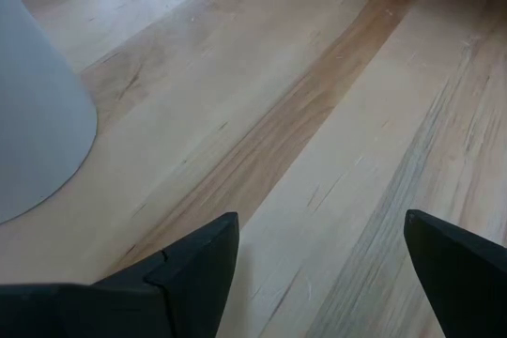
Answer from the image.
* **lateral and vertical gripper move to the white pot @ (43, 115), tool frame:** Left by 10.4cm; up by 3.6cm
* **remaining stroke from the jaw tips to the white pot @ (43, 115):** 1.6cm
